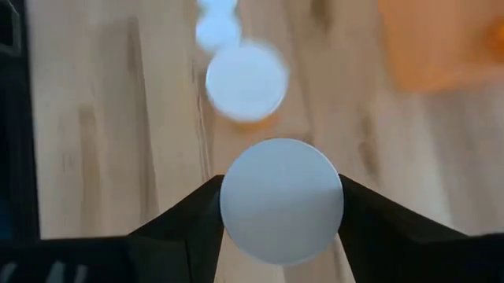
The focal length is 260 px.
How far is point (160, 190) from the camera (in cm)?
19.7
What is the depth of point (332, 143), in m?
0.198
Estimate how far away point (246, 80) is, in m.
0.136
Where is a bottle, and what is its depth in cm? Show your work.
Position in the image: (281, 200)
Edge pixels: (281, 138), (281, 264)
Span in pixels = 264 − 138 = 126 px
Physical span ≈ 4.4 cm
Distance from the camera = focal length × physical span ÷ span in pixels = 260 × 4.4 ÷ 126 = 9.1 cm
